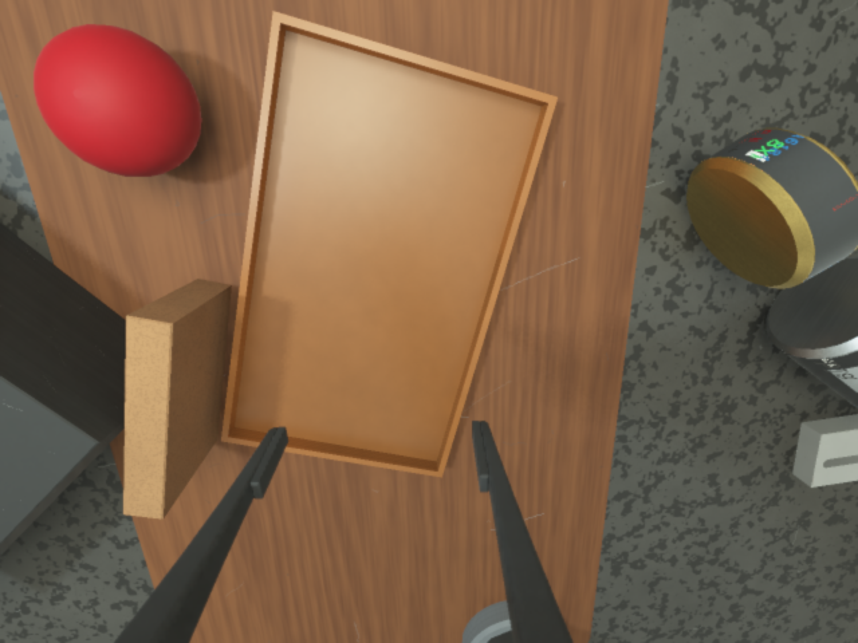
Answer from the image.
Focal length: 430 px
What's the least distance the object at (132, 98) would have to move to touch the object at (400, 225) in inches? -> 1.1
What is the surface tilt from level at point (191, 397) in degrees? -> 90
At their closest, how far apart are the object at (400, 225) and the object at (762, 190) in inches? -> 3.5
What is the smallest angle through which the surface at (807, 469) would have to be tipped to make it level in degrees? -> 88
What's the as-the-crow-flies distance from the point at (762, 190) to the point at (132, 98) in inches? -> 11.6
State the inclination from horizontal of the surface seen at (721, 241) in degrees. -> 90
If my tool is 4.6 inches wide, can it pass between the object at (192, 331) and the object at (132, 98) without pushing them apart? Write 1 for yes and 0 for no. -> 0
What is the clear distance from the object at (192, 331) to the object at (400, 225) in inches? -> 0.3
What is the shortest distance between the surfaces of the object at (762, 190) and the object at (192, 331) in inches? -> 11.3
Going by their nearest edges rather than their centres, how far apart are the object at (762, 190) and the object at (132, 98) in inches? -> 10.7
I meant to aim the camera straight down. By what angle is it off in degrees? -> 19
